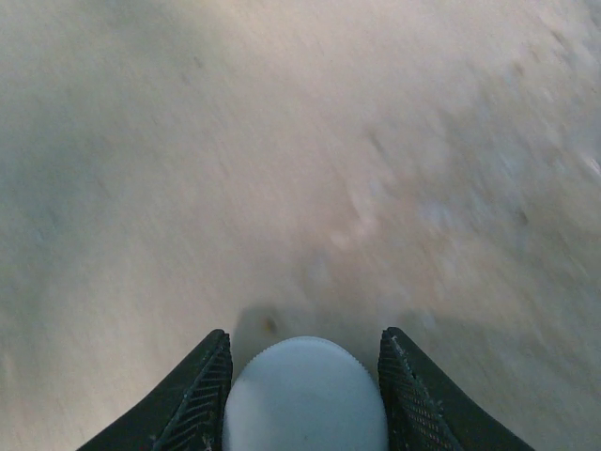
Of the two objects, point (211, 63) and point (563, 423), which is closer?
point (563, 423)

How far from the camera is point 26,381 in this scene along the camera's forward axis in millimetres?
102

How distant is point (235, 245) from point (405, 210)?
0.174 ft

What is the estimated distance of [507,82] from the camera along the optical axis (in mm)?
126

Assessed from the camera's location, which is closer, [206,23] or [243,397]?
[243,397]

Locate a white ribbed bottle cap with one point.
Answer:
(306, 395)

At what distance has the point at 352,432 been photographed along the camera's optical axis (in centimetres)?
8.2

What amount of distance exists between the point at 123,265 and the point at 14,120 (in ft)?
0.232

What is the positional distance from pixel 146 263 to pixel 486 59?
0.440 ft

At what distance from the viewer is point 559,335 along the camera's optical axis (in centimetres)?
10.0

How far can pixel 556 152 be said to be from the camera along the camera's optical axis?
11.7 centimetres

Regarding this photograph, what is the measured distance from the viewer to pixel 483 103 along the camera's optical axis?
4.88 inches

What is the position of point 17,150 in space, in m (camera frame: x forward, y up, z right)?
(0.125, 0.025, -0.097)

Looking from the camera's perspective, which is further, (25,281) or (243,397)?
(25,281)

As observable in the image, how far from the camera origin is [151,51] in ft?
0.446

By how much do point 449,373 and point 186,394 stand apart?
7.0 cm

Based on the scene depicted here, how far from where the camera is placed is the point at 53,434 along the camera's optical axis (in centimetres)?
9.7

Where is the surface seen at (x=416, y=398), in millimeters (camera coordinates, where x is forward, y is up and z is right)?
(63, -30, 20)
